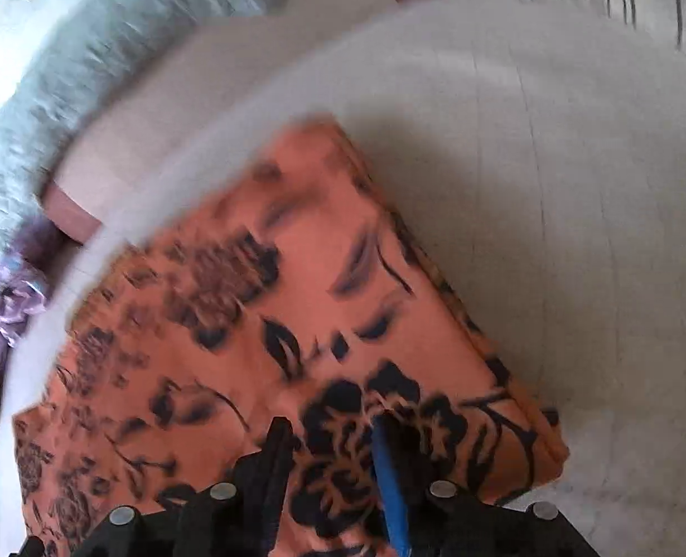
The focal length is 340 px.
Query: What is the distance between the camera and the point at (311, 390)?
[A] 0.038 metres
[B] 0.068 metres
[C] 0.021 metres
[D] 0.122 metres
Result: D
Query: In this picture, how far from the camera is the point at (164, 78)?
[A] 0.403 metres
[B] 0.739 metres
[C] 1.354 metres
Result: A
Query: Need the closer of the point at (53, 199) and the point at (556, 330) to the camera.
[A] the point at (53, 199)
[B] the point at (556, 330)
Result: B
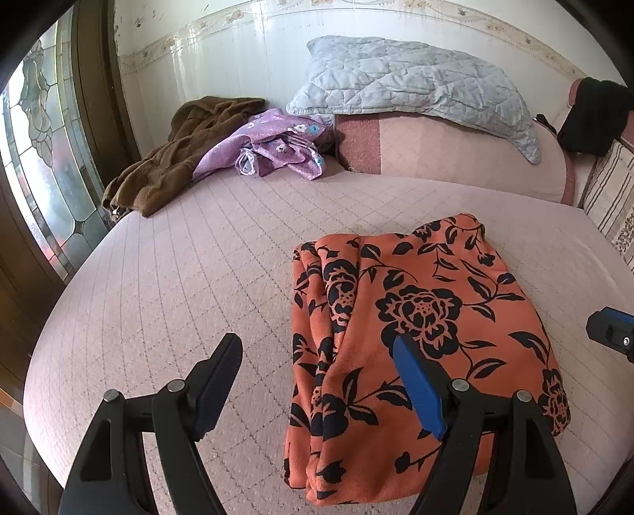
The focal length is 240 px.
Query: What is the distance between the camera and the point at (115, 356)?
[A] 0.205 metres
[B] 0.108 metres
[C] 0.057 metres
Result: A
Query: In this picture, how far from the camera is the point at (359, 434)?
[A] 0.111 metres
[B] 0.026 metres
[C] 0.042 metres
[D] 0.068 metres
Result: A
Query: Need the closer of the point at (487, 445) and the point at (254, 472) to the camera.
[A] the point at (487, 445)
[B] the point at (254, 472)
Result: A
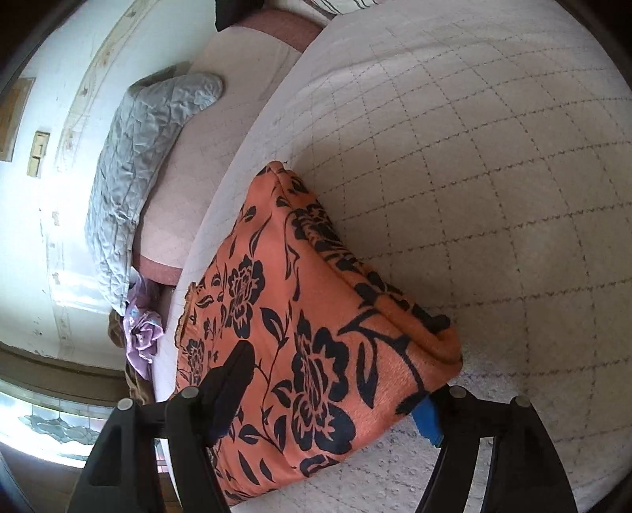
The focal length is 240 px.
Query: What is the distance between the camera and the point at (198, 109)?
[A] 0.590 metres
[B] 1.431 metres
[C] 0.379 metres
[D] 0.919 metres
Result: C
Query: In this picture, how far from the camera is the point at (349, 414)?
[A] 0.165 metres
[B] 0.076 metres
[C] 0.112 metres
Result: B
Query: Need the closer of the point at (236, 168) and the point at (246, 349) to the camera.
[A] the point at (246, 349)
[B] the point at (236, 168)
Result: A
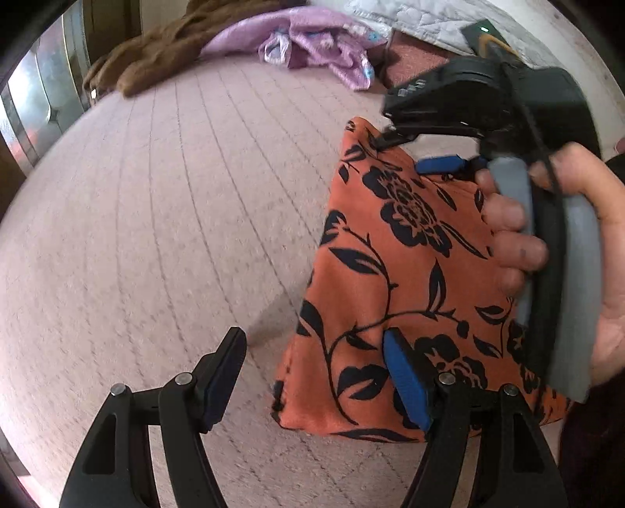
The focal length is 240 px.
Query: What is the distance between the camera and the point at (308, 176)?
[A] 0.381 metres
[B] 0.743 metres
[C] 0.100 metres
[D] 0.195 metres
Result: D
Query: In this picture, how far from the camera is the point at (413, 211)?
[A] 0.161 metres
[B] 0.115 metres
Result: A
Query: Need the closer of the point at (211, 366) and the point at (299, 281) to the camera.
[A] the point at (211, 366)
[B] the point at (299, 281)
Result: A
